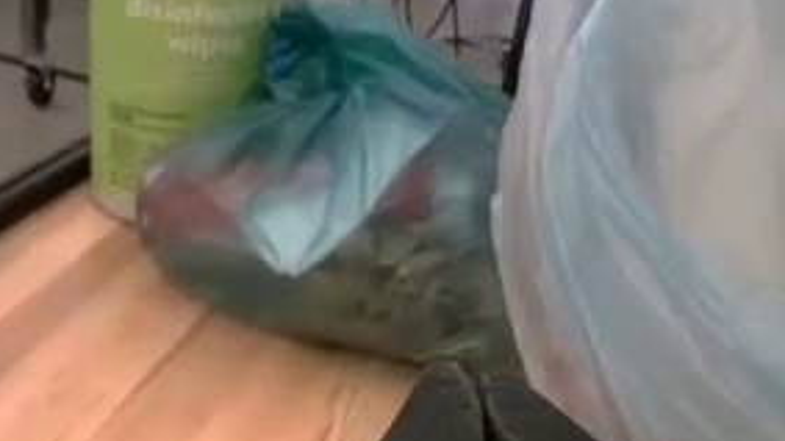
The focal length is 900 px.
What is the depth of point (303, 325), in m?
0.471
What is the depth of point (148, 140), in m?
0.541
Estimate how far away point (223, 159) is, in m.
0.470
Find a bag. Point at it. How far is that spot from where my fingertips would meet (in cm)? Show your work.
Where the fingertips would meet: pixel (482, 416), depth: about 11.0 cm
Bag: pixel (314, 209), depth: about 44.7 cm
Forward = object depth - fingertip depth = 44.7 - 11.0 = 33.7 cm
Right of the fingertips: about -5.2 cm
Down from the fingertips: about -4.4 cm
Straight-line distance = sqrt(forward^2 + right^2 + down^2) = sqrt(33.7^2 + (-5.2)^2 + (-4.4)^2) = 34.4 cm
